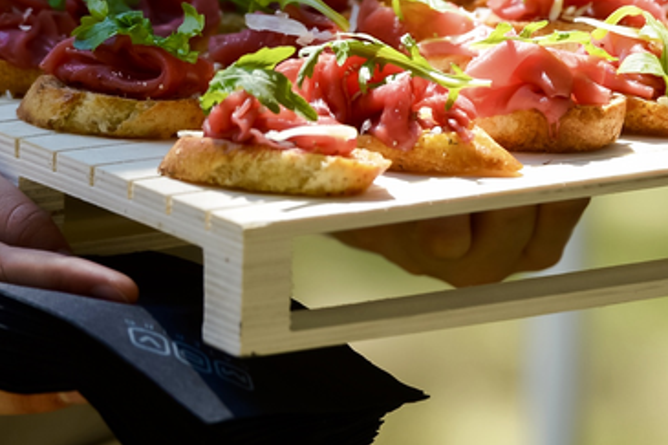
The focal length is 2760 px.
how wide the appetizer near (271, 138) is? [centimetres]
5.1
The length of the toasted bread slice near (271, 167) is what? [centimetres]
7.7
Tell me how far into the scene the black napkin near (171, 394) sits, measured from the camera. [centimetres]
93.3
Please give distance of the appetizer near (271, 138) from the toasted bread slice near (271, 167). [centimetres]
1.1
